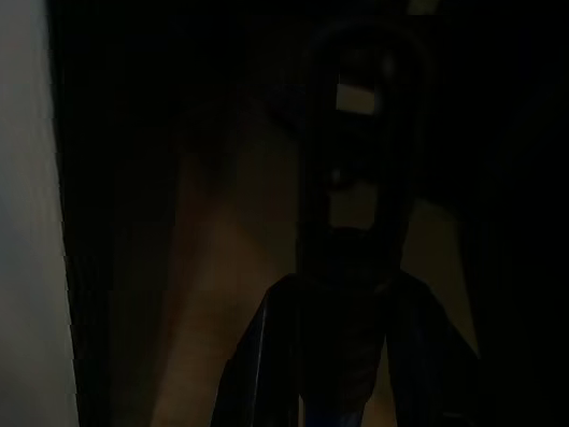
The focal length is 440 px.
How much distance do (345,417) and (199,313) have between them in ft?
2.506

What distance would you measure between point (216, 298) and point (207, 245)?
103mm

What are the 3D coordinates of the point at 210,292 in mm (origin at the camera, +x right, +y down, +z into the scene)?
(-141, 149, 856)

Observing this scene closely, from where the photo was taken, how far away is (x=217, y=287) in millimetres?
859

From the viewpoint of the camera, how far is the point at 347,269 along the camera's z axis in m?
0.088

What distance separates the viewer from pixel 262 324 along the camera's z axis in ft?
0.273

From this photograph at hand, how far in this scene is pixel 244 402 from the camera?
0.071 meters

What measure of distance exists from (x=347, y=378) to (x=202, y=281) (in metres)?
0.781

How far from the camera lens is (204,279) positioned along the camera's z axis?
86.1cm

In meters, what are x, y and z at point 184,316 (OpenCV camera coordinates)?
(-0.186, 0.192, 0.838)

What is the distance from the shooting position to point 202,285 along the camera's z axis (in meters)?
0.859

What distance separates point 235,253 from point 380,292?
2.612 ft

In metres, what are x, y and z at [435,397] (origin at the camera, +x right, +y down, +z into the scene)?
(0.024, 0.029, 0.070)

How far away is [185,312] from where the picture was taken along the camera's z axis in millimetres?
841

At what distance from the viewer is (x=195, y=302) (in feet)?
2.793

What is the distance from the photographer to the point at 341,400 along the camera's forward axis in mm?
108
